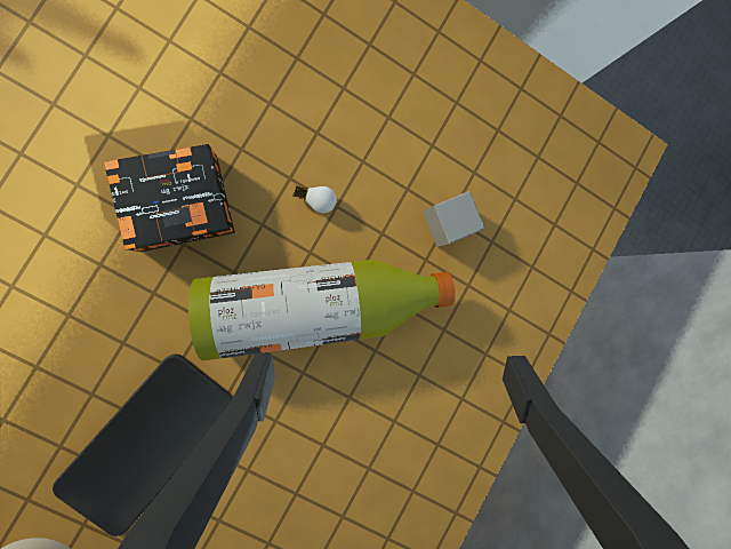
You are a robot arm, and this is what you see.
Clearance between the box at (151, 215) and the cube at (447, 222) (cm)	17.3
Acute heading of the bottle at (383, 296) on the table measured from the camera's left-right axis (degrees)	6
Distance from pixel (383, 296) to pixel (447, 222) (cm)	9.3
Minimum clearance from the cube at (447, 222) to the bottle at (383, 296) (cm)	2.4
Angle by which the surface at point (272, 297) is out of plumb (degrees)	69
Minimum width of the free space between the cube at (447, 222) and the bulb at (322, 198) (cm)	8.3
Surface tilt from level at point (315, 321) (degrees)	18
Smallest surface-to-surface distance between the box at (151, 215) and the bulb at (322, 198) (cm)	5.6
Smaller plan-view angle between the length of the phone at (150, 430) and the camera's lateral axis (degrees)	49
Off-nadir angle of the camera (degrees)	9
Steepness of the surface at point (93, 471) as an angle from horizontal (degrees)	0
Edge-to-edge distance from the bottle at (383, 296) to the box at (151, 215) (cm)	3.4
